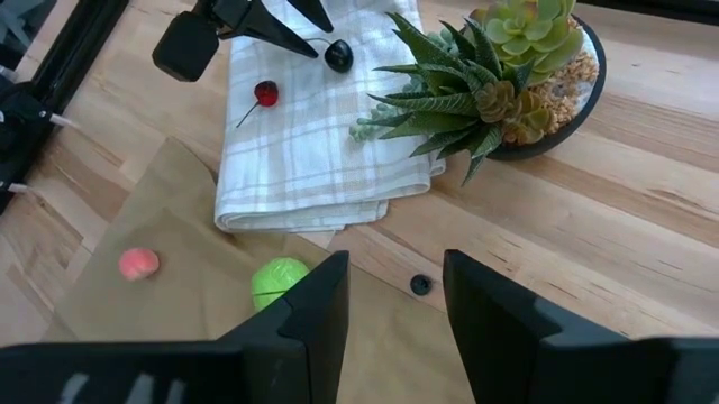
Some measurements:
- To tow the potted succulent over to the small red ball at pixel (265, 89), which way should the robot drag it, right or left?
- Left
- Would cropping away the left half of this picture keep the potted succulent in view?
- Yes
- Is `depth(the potted succulent) - depth(the small red ball at pixel (265, 89))` negative or positive?
- Negative
- In image coordinates where y increases downward, which object has the bigger y value: the small red ball at pixel (265, 89) or the green ball at pixel (283, 271)?
- The green ball
